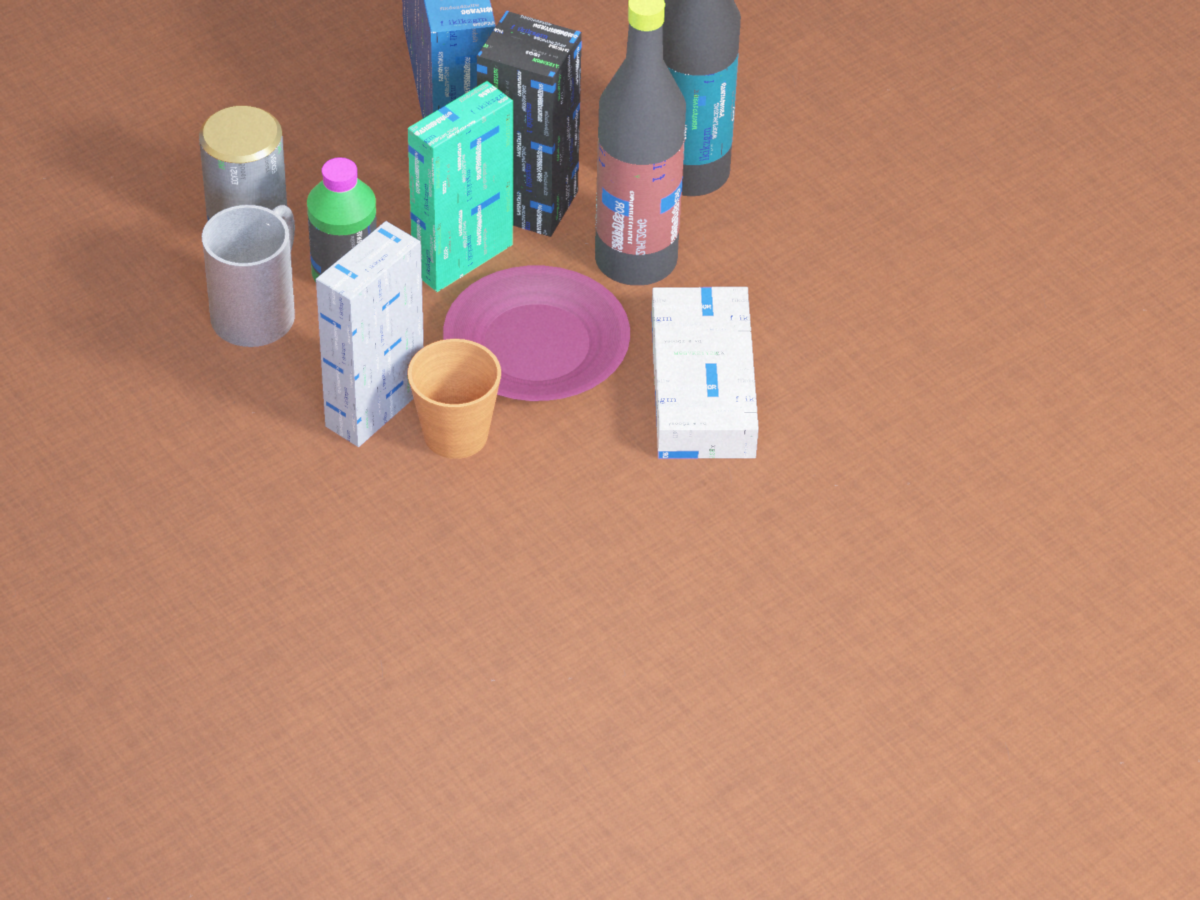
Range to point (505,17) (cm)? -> The range from the camera to point (505,17) is 287cm.
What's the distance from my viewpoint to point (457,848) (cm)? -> The distance between the lens and point (457,848) is 252cm.
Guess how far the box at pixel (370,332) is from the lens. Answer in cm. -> From the viewpoint of this photo, the box at pixel (370,332) is 271cm away.
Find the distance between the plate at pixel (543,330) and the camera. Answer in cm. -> The photo places the plate at pixel (543,330) at a depth of 288cm.
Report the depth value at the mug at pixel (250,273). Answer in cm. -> Along the camera's viewing axis, the mug at pixel (250,273) is 280cm out.
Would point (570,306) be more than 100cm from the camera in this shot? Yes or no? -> yes
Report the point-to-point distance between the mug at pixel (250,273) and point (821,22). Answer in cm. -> Measured in 3D, the distance from the mug at pixel (250,273) to point (821,22) is 69cm.
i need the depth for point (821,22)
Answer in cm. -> In camera coordinates, point (821,22) has a depth of 317cm.
